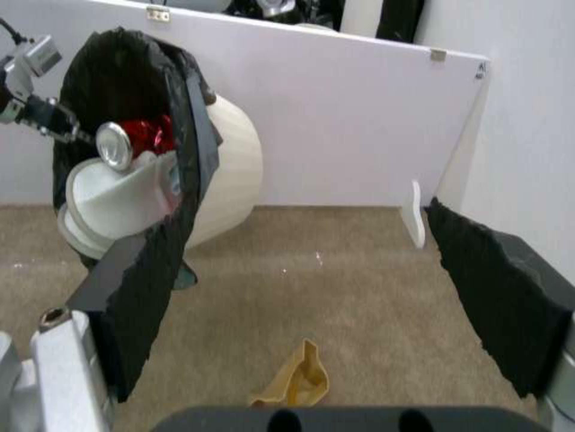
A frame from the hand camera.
Along the viewing direction, how far away is point (x=447, y=149) (millimeters)?
Answer: 921 millimetres.
distance camera point (x=192, y=194)
Give it in millimeters.
Answer: 364 millimetres.
Could you work out the distance between point (x=499, y=61) and point (x=392, y=68) (millimeters)?
Answer: 274 millimetres.
Estimate the camera's range to point (x=392, y=68). Give it in millimeters.
Answer: 761 millimetres.
For this image, determine the depth of point (x=342, y=172). Give it in millimeters.
Answer: 896 millimetres.
Depth difference? point (x=499, y=61) vs. point (x=97, y=327). Give it in millimeters.
Answer: 677 millimetres.
Checking: how far is point (x=342, y=304) from my camera right now (millimeters)?
Answer: 759 millimetres.
